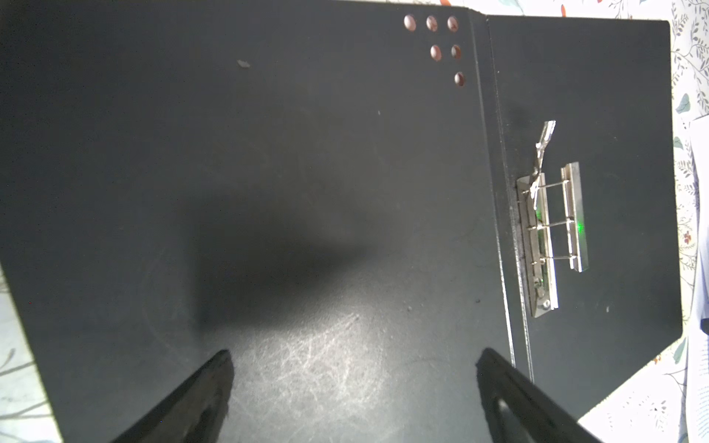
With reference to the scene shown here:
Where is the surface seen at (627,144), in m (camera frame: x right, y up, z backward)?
(0.255, 0.066, -0.233)

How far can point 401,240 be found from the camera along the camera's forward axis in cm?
15.3

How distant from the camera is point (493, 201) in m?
0.18

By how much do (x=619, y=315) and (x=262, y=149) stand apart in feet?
1.11

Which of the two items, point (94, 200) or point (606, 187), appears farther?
point (606, 187)

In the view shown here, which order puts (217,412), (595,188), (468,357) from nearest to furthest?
(217,412) → (468,357) → (595,188)

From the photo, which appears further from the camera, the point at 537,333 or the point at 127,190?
the point at 537,333

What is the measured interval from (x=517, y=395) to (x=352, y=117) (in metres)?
0.13

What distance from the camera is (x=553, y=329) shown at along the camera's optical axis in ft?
0.67

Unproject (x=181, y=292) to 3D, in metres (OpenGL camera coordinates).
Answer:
(-0.082, -0.032, -0.116)

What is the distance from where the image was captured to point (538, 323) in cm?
19.7

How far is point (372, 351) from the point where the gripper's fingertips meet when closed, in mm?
60

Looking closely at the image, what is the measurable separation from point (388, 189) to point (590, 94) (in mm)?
210

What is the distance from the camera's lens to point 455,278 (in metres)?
0.17

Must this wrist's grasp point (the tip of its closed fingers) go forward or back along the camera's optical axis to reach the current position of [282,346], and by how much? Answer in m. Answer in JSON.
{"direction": "forward", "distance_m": 0.038}

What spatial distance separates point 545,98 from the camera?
19.3cm

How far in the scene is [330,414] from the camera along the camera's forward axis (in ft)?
0.46

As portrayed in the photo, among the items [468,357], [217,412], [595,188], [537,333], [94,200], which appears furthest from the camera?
[595,188]

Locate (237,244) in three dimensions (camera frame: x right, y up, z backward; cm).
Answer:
(-5.8, -1.1, -12.3)

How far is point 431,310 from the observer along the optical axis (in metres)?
0.16

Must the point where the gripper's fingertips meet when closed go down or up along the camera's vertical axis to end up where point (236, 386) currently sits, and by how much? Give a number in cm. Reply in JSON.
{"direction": "down", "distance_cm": 2.7}

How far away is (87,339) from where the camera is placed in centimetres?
10.5

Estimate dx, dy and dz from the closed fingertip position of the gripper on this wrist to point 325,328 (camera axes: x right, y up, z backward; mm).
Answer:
(-16, -6, -45)

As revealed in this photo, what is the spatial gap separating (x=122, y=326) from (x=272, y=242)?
0.233 feet

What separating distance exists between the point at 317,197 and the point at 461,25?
14.5 cm

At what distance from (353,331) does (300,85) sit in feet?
0.43

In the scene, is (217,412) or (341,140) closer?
(217,412)
